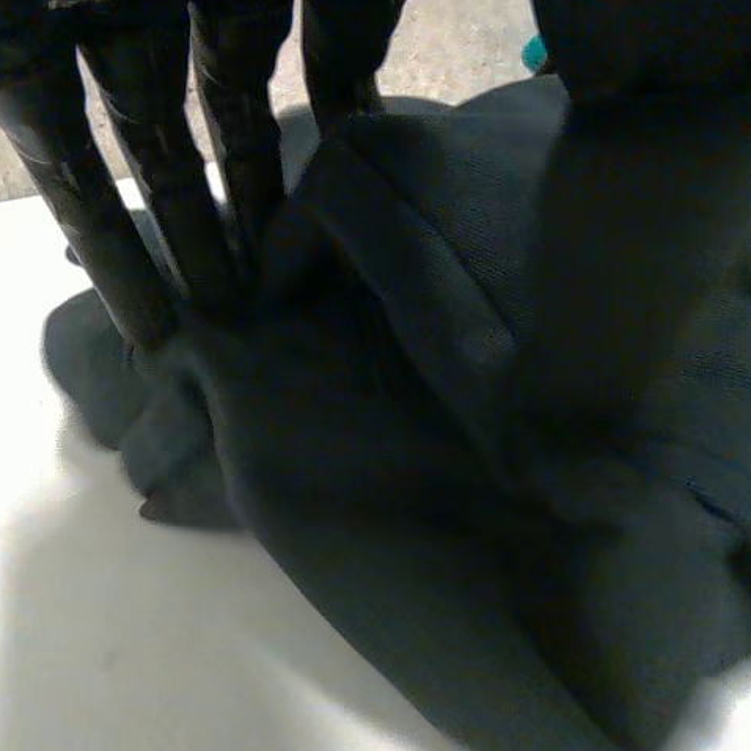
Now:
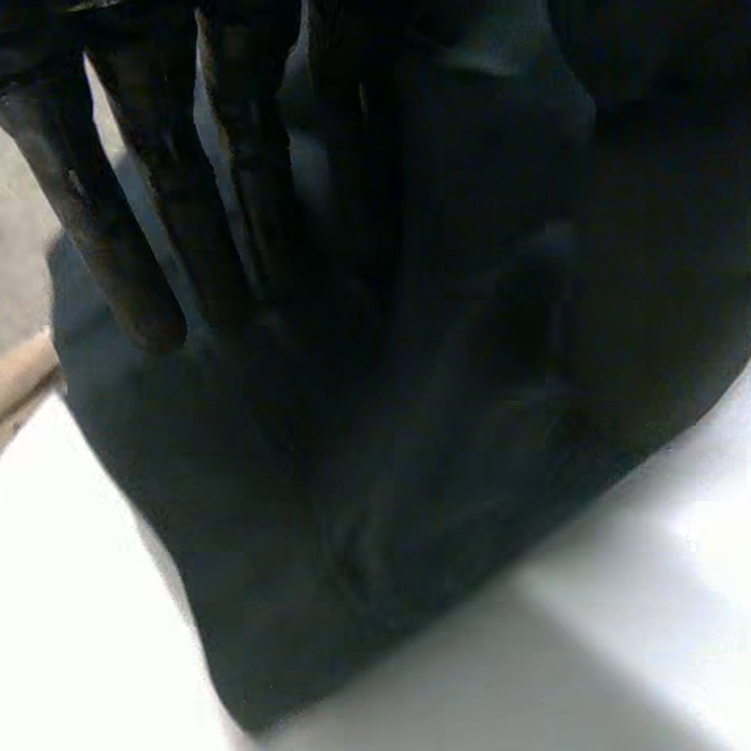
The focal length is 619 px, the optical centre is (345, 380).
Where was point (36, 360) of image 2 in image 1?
out of view
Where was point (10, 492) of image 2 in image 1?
out of view
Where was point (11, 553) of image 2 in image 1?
out of view
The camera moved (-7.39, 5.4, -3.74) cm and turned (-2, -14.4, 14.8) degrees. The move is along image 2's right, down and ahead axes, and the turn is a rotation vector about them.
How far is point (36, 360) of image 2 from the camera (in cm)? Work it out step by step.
Same point in image 1: out of view, so can't triangulate
Estimated depth ≈ 39.4 cm
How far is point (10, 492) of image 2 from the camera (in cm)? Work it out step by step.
Same point in image 1: out of view, so can't triangulate
Estimated depth ≈ 28.8 cm
